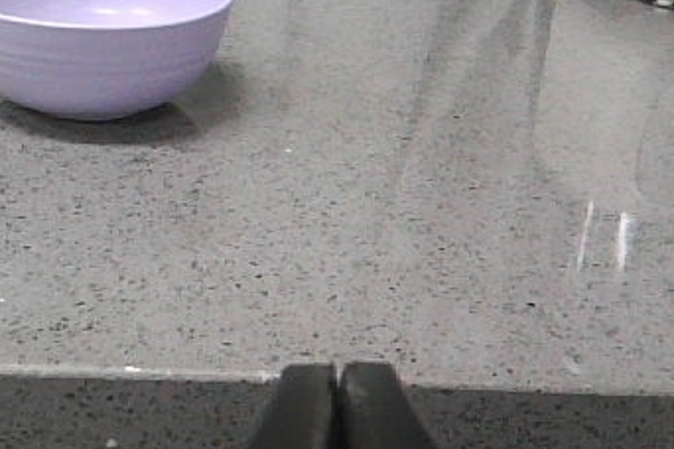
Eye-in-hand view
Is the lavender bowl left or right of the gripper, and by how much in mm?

100 mm to the left.

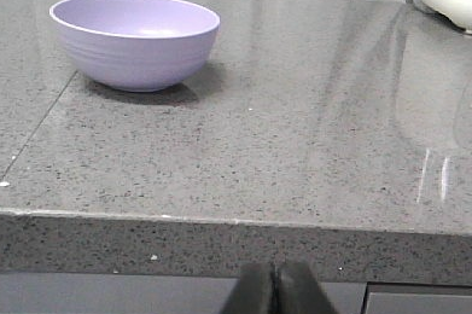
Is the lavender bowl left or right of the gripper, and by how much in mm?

103 mm to the left.

